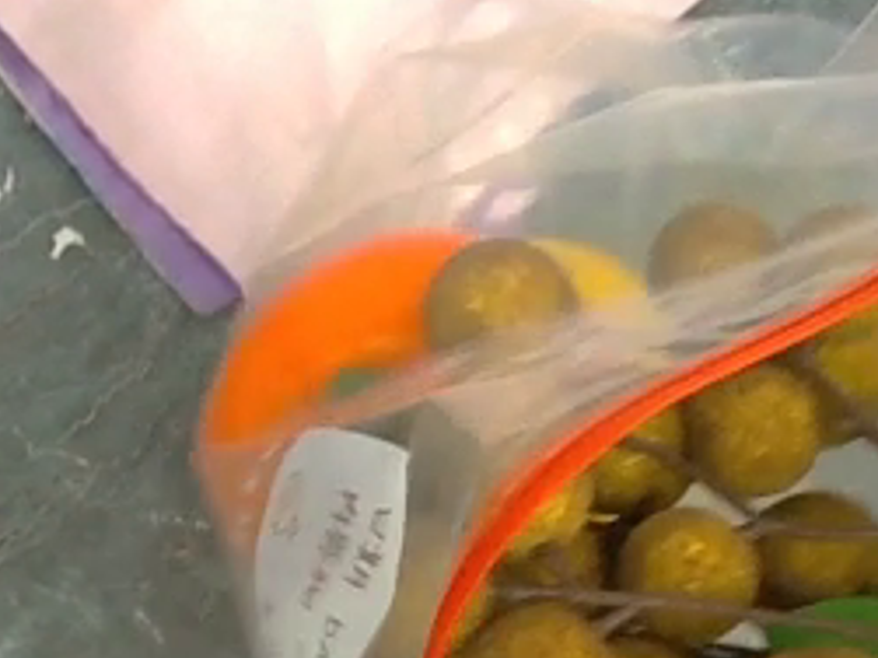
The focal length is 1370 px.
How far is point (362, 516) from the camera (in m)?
0.173
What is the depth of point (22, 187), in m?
0.393
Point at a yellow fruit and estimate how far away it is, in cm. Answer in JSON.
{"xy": [690, 554], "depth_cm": 20.7}
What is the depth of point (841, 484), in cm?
22.2
